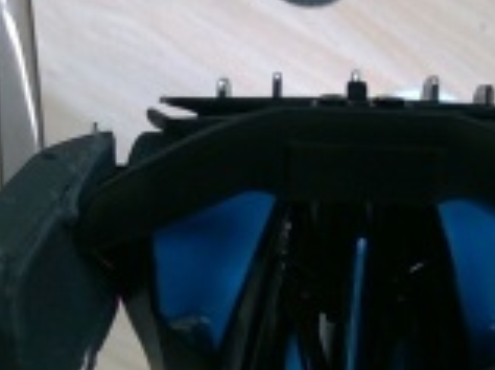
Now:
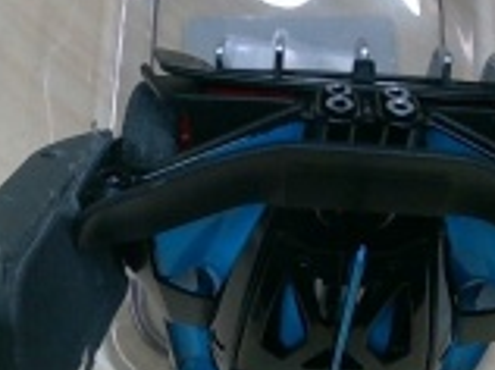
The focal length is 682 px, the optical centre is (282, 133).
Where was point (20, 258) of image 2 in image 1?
on the gripper
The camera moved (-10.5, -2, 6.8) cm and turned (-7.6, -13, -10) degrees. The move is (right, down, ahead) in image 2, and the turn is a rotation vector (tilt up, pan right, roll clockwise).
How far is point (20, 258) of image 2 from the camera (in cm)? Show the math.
Same point in image 1: it moves with the camera, so can't triangulate
Depth ~ 6.7 cm
